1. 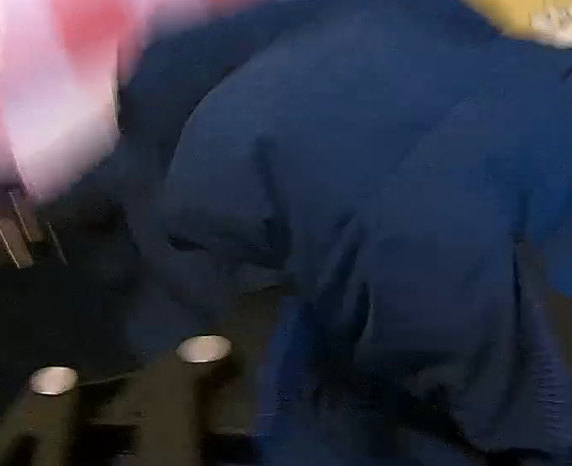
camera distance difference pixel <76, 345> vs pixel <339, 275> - 8 centimetres
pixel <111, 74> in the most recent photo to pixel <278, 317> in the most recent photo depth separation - 21 centimetres
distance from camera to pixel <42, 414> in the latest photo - 7 centimetres
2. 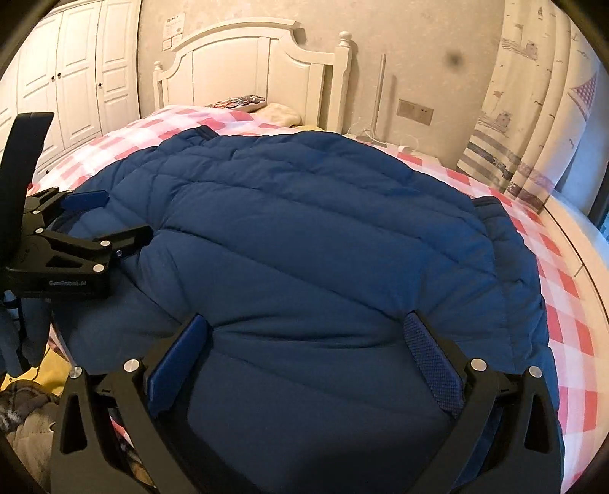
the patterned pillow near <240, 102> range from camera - 91 centimetres
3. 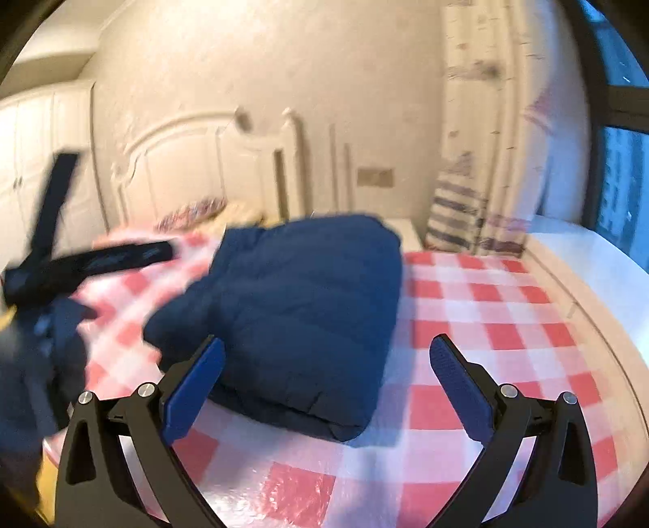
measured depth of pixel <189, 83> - 101 centimetres
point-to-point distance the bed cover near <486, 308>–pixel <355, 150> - 98 centimetres
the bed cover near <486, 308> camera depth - 34 centimetres
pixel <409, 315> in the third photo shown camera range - 35 centimetres
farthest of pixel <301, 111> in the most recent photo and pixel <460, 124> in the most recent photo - pixel <301, 111> in the most recent photo
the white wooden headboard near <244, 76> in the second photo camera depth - 107 centimetres
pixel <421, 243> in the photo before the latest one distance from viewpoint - 13 centimetres
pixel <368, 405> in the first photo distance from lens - 14 centimetres
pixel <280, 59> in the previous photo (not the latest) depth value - 94 centimetres
